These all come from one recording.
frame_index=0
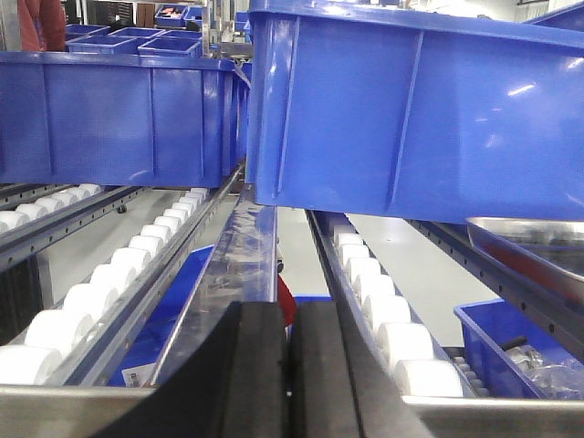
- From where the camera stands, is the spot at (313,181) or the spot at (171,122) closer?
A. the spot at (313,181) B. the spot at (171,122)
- A
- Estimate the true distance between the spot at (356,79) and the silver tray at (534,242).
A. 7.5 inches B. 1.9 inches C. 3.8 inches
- A
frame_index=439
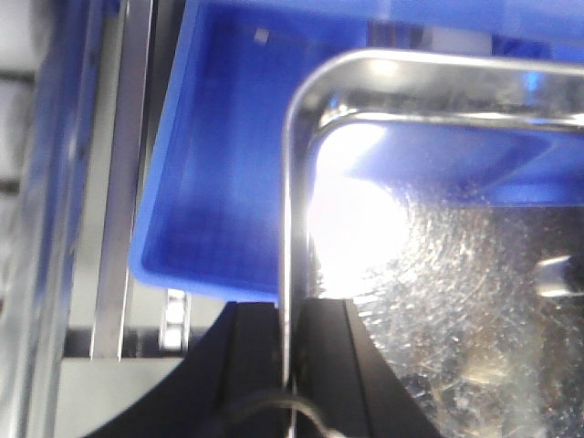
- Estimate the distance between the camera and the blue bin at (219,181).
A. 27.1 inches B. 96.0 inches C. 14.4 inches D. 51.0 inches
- A
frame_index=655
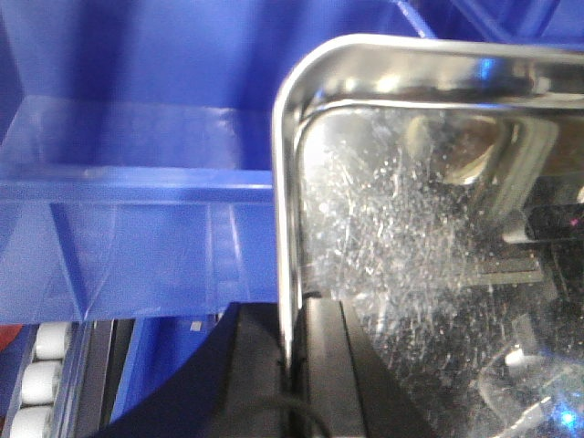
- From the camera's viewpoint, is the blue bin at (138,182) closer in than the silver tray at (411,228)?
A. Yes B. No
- B
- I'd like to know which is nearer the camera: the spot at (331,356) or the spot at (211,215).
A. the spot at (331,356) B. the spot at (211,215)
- A
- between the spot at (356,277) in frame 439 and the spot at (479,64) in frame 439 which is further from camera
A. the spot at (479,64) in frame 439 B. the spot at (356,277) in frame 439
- B
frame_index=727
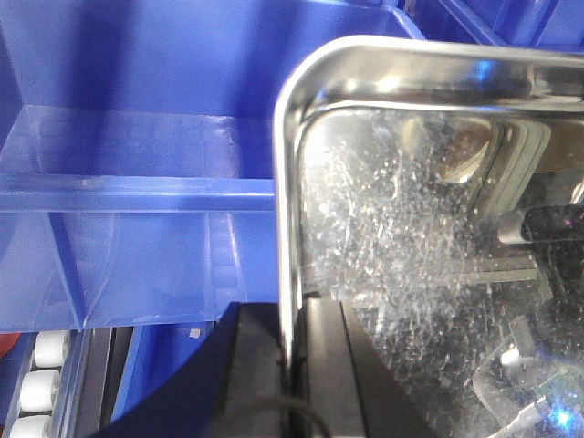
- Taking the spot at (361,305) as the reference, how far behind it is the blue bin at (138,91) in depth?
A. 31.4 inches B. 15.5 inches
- B
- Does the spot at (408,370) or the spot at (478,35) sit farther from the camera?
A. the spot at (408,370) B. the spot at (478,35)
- B
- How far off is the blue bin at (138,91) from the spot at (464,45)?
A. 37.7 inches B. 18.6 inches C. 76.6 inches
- B
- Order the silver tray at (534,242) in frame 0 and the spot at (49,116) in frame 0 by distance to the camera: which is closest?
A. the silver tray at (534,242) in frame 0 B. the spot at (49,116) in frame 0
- A
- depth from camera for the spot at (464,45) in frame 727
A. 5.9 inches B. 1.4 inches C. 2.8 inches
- A
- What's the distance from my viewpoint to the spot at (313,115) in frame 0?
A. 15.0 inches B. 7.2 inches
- A
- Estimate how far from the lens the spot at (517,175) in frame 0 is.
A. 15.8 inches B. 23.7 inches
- A
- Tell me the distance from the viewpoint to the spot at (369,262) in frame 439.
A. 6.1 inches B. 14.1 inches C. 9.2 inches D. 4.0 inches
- A
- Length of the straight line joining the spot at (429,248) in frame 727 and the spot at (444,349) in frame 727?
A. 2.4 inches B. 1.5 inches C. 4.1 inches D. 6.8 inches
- B
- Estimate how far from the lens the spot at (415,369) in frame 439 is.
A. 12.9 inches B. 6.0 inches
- B
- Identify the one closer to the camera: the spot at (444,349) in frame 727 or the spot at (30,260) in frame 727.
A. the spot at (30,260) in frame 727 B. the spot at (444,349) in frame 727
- B
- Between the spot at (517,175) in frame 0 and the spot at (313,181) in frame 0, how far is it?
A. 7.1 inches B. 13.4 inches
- A
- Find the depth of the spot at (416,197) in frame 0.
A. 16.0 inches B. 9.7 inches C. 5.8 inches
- A
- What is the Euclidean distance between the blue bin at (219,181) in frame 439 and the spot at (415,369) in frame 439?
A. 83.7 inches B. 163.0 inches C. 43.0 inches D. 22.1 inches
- D
